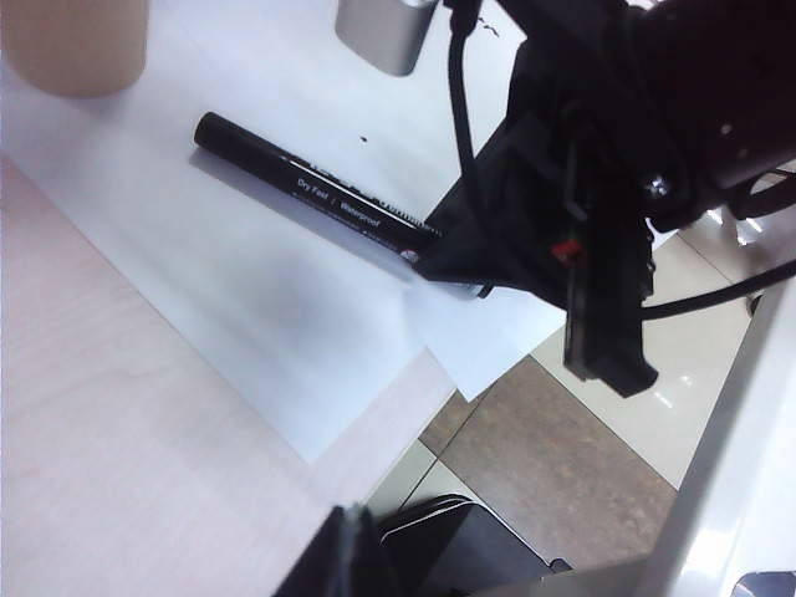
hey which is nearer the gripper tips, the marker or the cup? The marker
